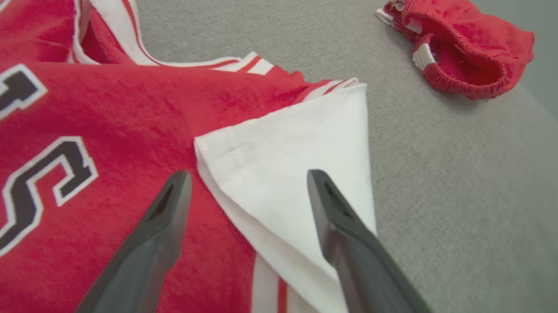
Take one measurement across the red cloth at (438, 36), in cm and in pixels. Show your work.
Physical size ≈ 14.3 cm
Edge pixels: (383, 8), (519, 79)
Size in pixels = √((519 − 383)² + (79 − 8)²) = 153 px
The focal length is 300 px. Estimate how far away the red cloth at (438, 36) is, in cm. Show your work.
Distance = focal length × physical size ÷ size in pixels = 300 × 14.3 ÷ 153 = 28.0 cm
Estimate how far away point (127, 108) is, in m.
0.116
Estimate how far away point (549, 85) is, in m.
0.834
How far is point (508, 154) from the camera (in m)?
0.258
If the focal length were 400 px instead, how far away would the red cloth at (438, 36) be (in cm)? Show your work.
Distance = focal length × physical size ÷ size in pixels = 400 × 14.3 ÷ 153 = 37.4 cm
